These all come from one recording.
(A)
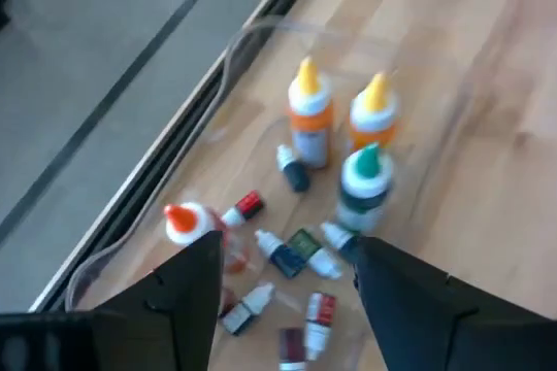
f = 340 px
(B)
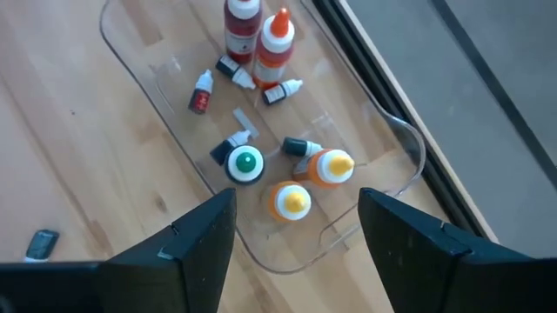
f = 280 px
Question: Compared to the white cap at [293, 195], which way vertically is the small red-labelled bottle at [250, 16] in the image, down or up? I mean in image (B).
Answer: up

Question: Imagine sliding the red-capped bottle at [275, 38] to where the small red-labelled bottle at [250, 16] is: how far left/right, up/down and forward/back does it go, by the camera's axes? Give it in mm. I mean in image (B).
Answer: 22 to the left, then 24 up, then 9 forward

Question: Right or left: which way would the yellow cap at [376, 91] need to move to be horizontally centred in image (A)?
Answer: left

